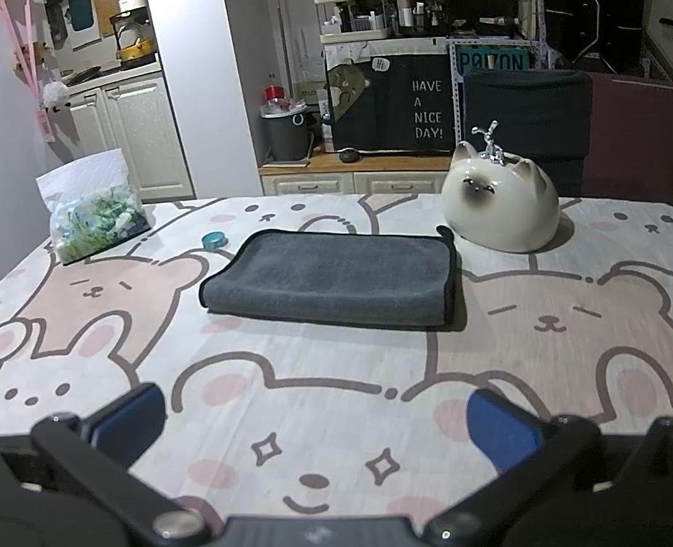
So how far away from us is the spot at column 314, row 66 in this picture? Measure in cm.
252 cm
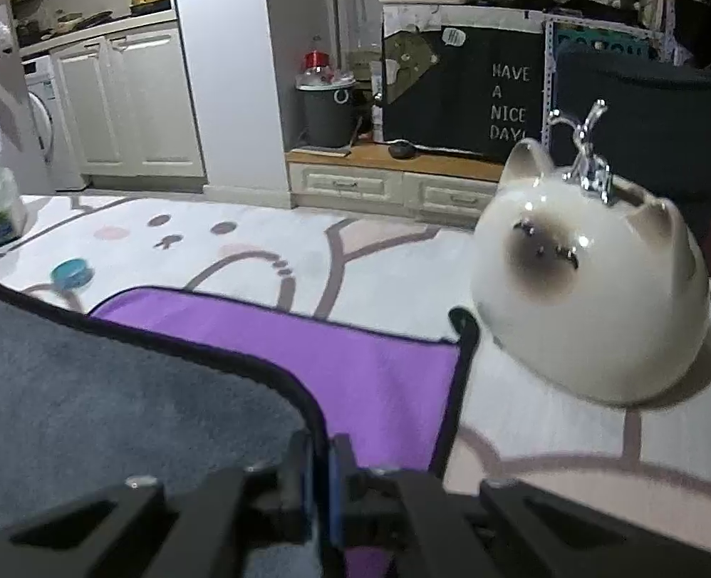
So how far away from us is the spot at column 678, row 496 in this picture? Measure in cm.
23 cm
